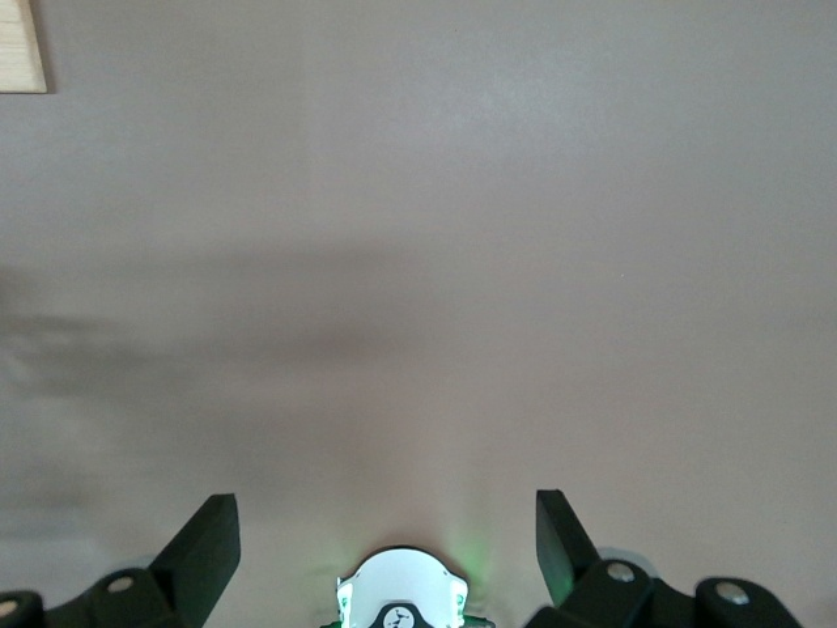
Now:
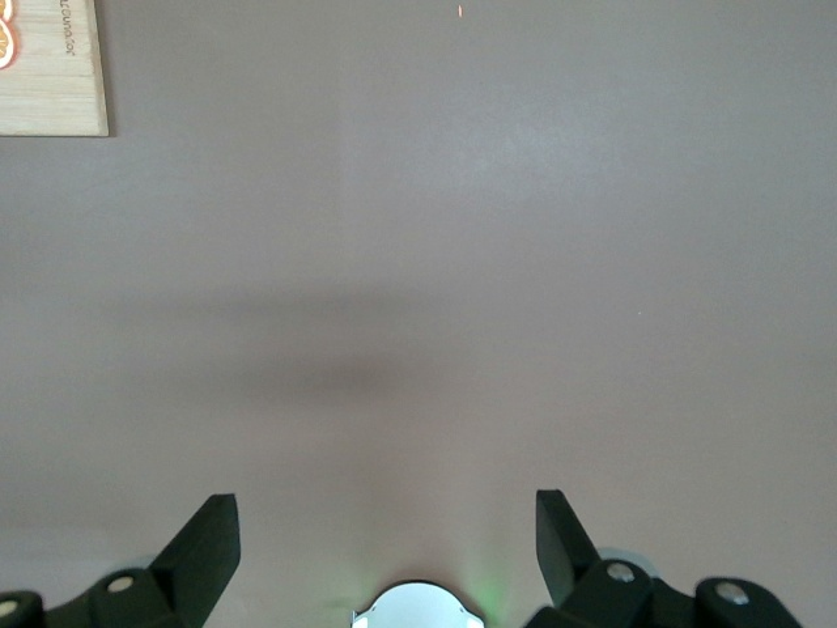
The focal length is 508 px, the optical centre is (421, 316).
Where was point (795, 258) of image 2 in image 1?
[781, 216]
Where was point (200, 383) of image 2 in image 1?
[169, 358]
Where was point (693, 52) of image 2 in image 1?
out of view
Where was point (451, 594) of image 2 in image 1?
[435, 558]
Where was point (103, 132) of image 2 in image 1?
[41, 88]
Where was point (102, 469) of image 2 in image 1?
[72, 448]
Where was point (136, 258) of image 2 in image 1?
[91, 228]
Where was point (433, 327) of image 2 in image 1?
[410, 294]
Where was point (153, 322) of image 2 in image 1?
[114, 296]
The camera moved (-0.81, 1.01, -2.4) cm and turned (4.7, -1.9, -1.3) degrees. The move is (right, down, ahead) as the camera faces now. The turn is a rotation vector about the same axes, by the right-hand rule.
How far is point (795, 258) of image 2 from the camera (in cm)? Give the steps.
Same point in image 1: (781, 216)
Lens distortion: small
With the camera's turn undone = (781, 216) rotated by (-4.7, 1.9, 1.3) degrees = (804, 265)
Parallax in x = 804 - 795 = 9 px, too small to triangulate
Depth by eye ~ 60.6 cm
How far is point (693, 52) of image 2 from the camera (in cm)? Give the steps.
Same point in image 1: out of view, so can't triangulate
Depth by eye ~ 56.4 cm
